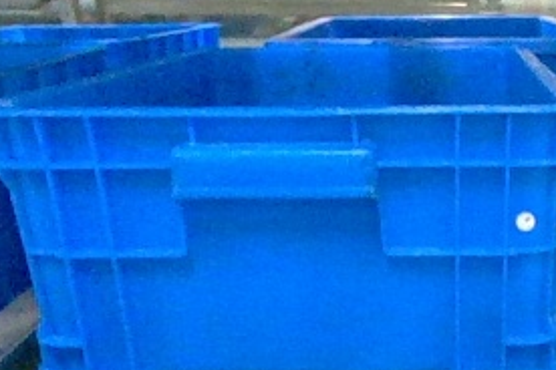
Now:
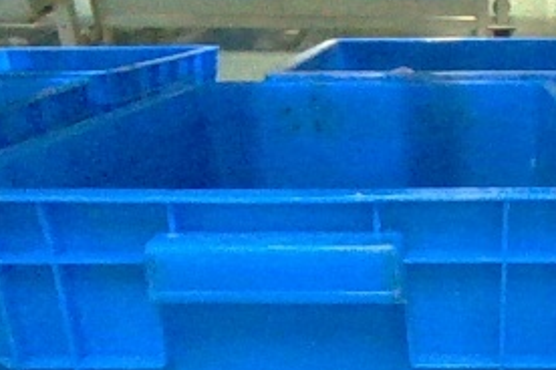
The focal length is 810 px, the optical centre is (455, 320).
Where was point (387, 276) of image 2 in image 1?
[364, 175]
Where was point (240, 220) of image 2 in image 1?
[246, 131]
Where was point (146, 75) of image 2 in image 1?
[153, 47]
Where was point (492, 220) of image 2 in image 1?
[447, 131]
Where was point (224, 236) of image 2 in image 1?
[234, 144]
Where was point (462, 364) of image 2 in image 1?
[426, 252]
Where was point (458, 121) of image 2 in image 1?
[438, 83]
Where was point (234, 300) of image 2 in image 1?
[242, 195]
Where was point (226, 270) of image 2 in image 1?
[235, 170]
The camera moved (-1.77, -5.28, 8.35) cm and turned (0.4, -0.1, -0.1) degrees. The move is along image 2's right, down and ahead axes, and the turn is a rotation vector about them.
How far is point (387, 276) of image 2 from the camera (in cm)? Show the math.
In image 1: (364, 175)
Lens distortion: small
Corrected for the turn = (364, 175) rotated by (-0.4, 0.1, 0.1) degrees = (366, 181)
Parallax in y = 181 - 276 = -95 px
Pixels from centre = 181 - 320 = -139 px
Depth = (focal length · move down - pixels from centre · move ahead) / parallax = (810 · (-5.28) - (-139) · 8.35) / (-95) = (-4276.8 - (-1160.65)) / (-95) = -3116.15 / (-95) = 32.8 cm
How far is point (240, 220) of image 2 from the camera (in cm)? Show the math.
In image 1: (246, 131)
Lens distortion: small
Corrected for the turn = (246, 131) rotated by (-0.4, 0.1, 0.1) degrees = (248, 137)
Parallax in y = 137 - 220 = -83 px
Pixels from centre = 137 - 320 = -183 px
Depth = (focal length · move down - pixels from centre · move ahead) / parallax = (810 · (-5.28) - (-183) · 8.35) / (-83) = (-4276.8 - (-1528.05)) / (-83) = -2748.75 / (-83) = 33.1 cm
